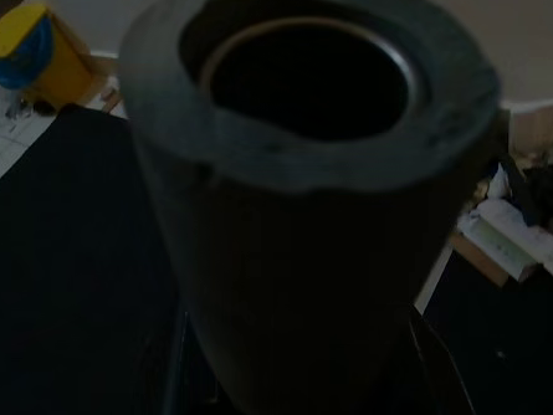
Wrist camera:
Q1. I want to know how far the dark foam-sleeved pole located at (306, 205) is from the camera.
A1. roughly 1.7 inches

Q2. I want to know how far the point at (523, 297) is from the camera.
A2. roughly 26.3 inches

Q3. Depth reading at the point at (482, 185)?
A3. roughly 29.7 inches

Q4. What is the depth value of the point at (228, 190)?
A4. roughly 1.7 inches

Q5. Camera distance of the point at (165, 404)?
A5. roughly 2.4 inches

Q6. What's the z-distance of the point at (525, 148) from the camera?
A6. roughly 28.3 inches

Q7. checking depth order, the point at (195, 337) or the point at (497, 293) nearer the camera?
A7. the point at (195, 337)

